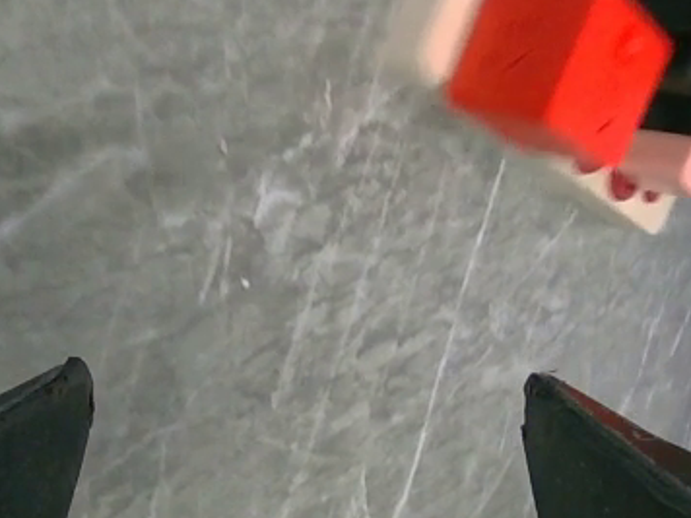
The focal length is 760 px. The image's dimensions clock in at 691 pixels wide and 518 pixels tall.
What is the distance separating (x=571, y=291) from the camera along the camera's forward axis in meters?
0.486

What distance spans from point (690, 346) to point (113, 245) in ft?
1.666

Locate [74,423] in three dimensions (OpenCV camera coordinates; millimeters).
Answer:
(-50, 31, 139)

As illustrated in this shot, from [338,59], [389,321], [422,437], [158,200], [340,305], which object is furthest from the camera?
[422,437]

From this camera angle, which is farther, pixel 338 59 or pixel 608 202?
pixel 608 202

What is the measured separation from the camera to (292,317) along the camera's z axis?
336mm

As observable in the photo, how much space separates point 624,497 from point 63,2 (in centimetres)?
23.3

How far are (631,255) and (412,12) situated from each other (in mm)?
272

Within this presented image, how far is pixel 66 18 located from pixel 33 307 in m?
0.098

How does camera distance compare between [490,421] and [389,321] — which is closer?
[389,321]

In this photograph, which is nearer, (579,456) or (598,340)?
(579,456)

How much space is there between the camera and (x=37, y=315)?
0.854ft

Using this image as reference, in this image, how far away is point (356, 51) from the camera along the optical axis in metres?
0.339

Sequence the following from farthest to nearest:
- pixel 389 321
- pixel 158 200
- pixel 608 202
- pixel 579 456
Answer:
1. pixel 608 202
2. pixel 389 321
3. pixel 158 200
4. pixel 579 456

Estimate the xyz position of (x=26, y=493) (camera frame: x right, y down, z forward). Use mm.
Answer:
(-50, 37, 116)

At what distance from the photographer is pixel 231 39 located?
29.7cm

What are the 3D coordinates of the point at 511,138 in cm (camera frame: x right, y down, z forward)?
(7.5, -5.4, 34.7)

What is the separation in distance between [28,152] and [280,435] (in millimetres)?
165

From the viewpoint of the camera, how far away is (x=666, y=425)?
2.007 feet

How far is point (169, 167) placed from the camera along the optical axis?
0.286 metres

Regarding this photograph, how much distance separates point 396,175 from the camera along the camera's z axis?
14.43 inches

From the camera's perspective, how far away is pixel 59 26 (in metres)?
0.252

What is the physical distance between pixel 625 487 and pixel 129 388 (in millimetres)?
226
